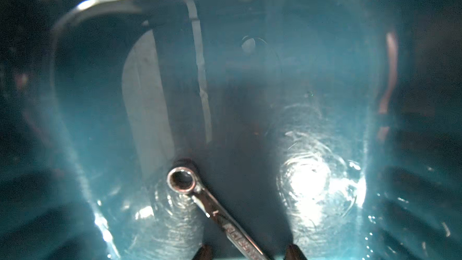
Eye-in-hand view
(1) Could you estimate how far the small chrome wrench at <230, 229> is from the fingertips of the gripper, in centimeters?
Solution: 1.8
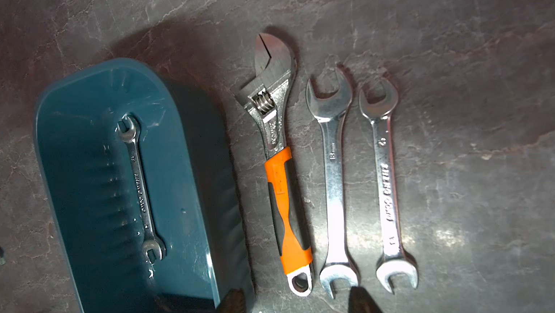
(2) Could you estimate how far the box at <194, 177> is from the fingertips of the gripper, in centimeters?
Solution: 10.2
